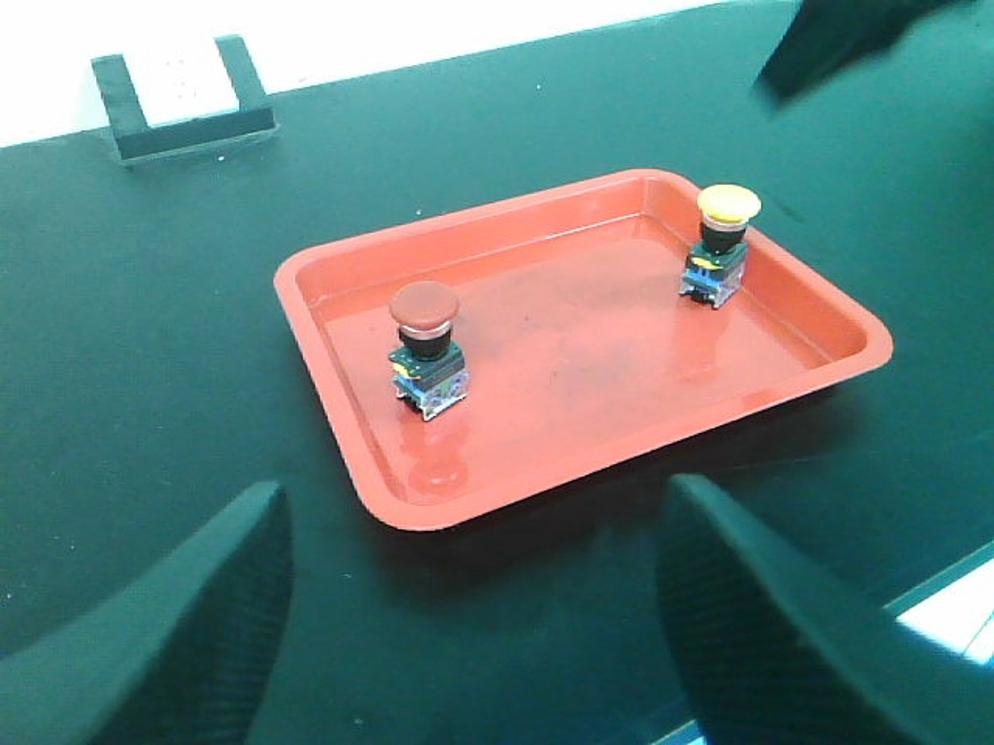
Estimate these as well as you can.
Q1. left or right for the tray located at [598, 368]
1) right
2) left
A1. 1

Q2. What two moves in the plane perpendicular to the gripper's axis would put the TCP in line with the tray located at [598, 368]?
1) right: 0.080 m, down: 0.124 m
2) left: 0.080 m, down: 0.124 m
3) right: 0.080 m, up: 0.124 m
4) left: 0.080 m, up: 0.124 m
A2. 1

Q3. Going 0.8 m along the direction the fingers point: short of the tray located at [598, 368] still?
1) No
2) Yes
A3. 1

